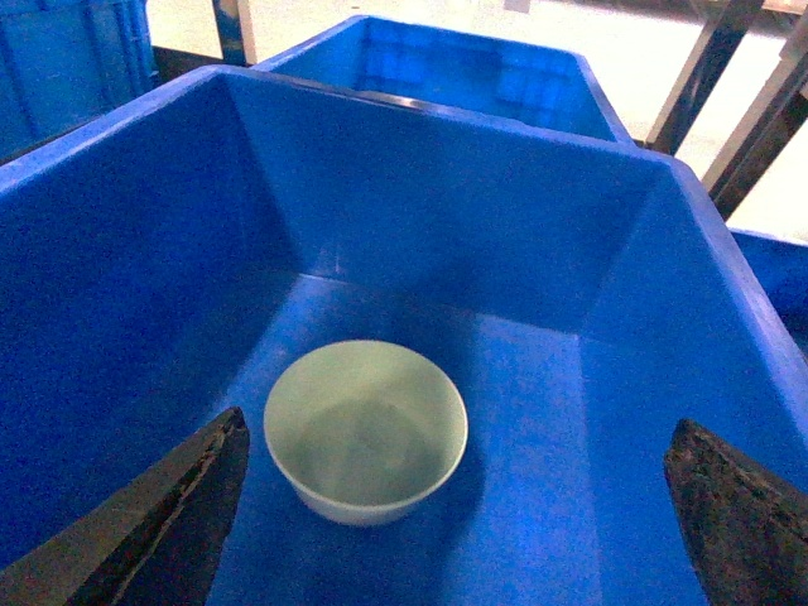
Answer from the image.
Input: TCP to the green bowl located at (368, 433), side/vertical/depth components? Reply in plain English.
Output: The fingertips need to go 4.4 centimeters left, 17.6 centimeters down and 18.1 centimeters forward.
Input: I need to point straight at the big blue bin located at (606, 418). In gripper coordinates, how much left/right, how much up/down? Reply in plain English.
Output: The alignment correction needed for the big blue bin located at (606, 418) in the gripper's own frame is 12.2 centimeters right and 17.2 centimeters down.
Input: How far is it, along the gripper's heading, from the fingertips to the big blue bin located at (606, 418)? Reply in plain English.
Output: Approx. 19.5 centimeters.
